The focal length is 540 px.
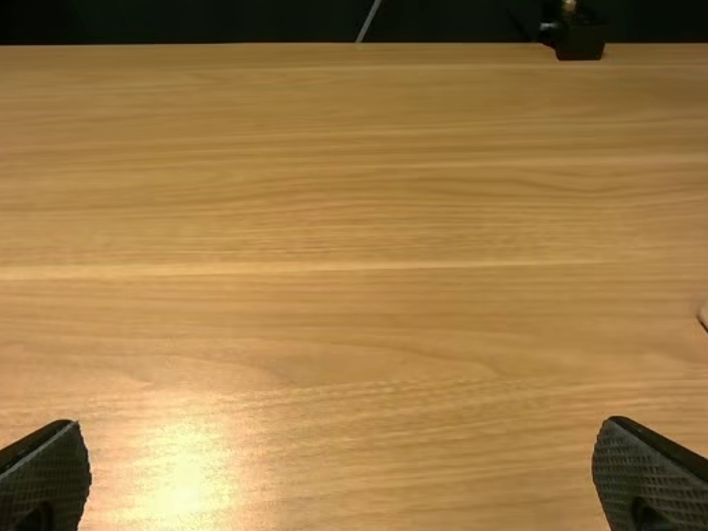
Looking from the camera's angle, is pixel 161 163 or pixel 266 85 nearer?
pixel 161 163

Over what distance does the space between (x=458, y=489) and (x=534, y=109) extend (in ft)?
1.178

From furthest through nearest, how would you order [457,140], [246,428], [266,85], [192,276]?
[266,85] > [457,140] > [192,276] > [246,428]

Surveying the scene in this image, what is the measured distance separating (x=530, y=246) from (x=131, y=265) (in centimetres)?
23.9

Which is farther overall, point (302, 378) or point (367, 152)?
point (367, 152)

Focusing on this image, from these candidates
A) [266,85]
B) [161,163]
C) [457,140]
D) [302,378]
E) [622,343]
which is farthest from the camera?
[266,85]

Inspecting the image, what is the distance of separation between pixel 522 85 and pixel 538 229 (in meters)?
0.222

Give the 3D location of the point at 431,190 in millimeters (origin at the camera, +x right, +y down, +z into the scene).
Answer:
(53, -52, 374)

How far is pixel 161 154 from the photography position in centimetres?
39.8

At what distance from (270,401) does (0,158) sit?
0.988 feet

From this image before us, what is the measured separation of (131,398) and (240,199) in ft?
0.523

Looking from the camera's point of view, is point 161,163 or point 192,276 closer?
point 192,276

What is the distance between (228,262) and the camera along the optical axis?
0.312 metres

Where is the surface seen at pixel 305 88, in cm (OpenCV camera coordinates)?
(-4.5, -16.1, 48.8)

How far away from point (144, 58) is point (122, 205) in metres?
0.252

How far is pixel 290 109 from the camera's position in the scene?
0.457 metres

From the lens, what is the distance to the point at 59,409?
0.771 feet

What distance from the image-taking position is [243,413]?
0.238 m

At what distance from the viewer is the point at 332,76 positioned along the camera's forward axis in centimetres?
50.8

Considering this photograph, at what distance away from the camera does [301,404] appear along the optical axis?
24.3cm

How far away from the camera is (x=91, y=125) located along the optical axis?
427 mm

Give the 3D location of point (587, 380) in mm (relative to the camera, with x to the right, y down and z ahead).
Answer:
(111, 55, 259)

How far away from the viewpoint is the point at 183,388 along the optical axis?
0.246 m
